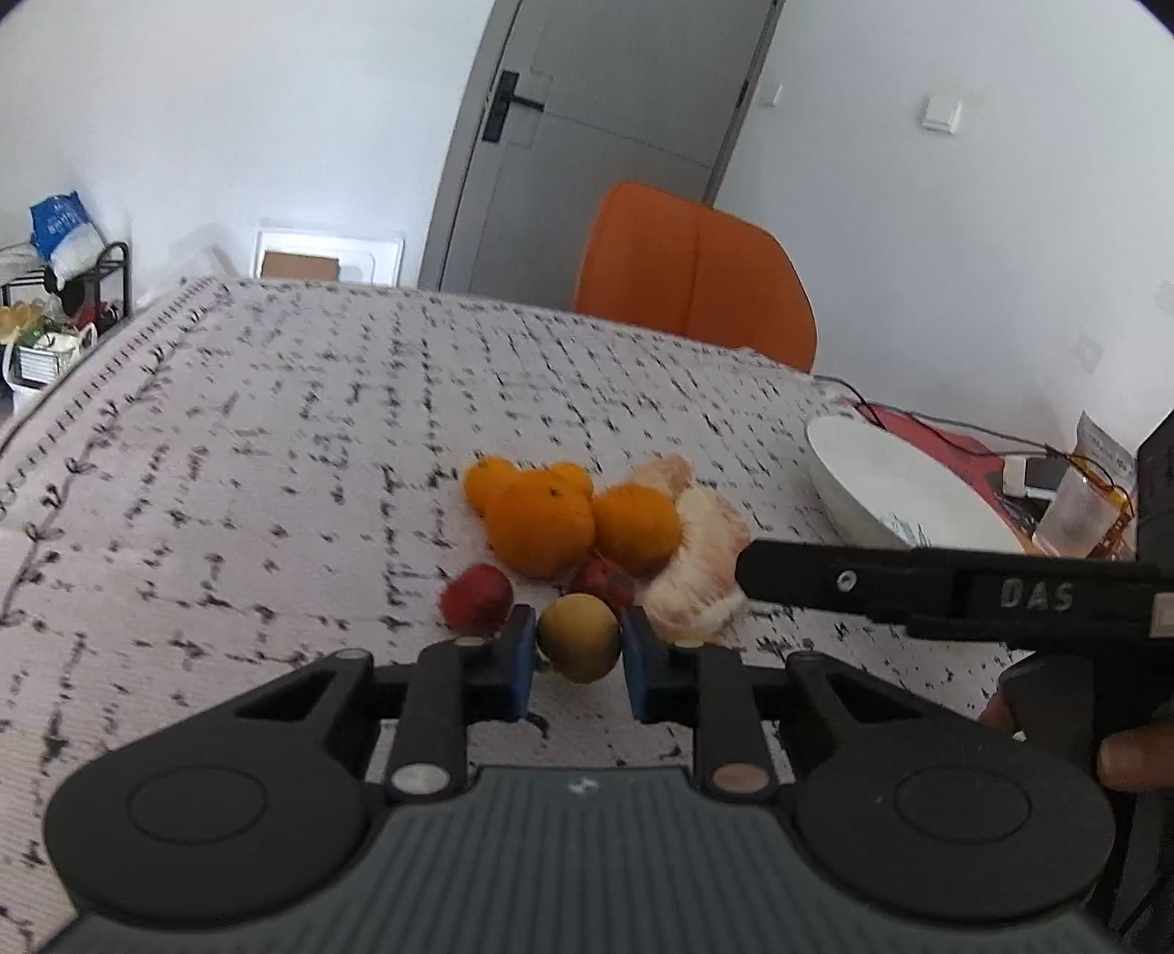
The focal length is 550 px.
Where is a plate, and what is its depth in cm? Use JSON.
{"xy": [872, 475], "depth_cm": 38.0}
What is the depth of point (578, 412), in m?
0.331
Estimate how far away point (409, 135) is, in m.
1.274
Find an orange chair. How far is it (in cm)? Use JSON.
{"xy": [692, 275], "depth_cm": 82.3}
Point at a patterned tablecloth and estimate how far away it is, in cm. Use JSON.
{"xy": [256, 409], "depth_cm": 24.0}
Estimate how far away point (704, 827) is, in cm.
5.1
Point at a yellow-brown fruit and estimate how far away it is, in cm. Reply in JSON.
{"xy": [578, 638], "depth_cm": 13.3}
